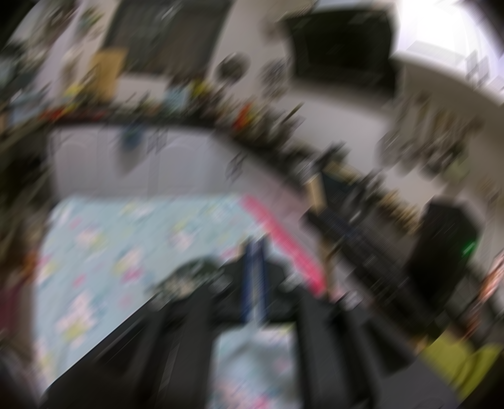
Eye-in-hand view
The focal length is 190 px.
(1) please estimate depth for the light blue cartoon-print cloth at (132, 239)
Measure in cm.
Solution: 45.1 centimeters
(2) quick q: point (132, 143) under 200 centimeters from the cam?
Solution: yes
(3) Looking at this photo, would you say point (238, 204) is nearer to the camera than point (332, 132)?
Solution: yes
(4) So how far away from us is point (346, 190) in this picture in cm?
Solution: 74.6 centimeters
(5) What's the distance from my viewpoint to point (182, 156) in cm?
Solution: 135.1 centimeters
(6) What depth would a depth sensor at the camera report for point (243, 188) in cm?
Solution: 109.6 centimeters
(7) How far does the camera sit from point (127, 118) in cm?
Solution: 101.5 centimeters
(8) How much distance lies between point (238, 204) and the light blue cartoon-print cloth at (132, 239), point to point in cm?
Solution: 44.4 centimeters
